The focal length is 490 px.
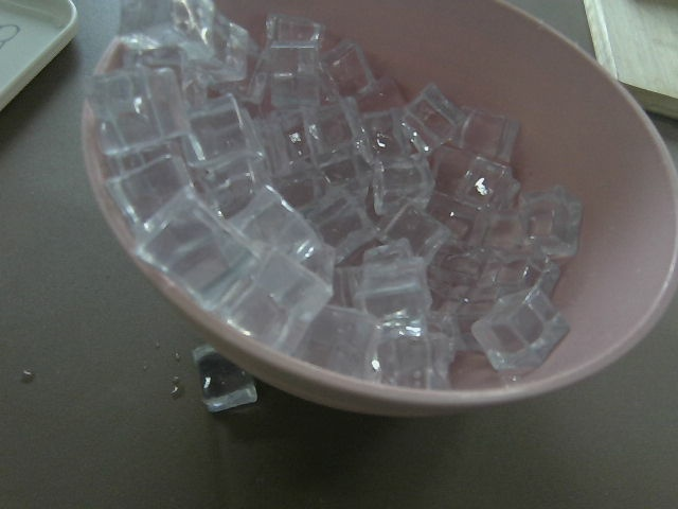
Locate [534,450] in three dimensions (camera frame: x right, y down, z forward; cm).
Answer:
(8.0, 7.9, 20.1)

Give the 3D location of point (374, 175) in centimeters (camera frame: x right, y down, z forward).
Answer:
(1.6, -3.7, 22.2)

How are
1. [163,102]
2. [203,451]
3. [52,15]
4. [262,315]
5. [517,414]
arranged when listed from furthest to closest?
[52,15], [517,414], [203,451], [163,102], [262,315]

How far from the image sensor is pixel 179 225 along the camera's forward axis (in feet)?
0.41

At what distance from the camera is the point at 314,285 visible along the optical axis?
0.13 m

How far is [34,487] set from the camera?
16.8cm

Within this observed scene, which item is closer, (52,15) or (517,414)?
(517,414)

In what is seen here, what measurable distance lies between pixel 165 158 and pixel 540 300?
0.409ft

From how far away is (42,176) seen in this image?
24.2 centimetres

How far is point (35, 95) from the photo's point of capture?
0.27m

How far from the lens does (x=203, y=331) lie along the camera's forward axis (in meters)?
0.12

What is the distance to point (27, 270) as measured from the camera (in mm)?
213

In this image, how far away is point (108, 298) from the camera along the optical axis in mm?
211

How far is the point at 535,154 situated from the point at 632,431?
0.13 meters

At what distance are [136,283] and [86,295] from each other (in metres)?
0.02

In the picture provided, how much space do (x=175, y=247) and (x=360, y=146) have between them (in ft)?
0.40

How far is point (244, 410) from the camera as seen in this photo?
19.2cm

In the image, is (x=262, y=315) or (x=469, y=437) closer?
(x=262, y=315)

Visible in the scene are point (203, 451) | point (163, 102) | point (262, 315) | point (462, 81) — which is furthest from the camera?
point (462, 81)

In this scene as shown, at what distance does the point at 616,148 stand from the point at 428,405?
147 millimetres

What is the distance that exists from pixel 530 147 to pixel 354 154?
82mm

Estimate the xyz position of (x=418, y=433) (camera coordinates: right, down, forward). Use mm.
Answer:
(32, 70, 197)

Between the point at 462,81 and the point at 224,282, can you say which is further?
the point at 462,81
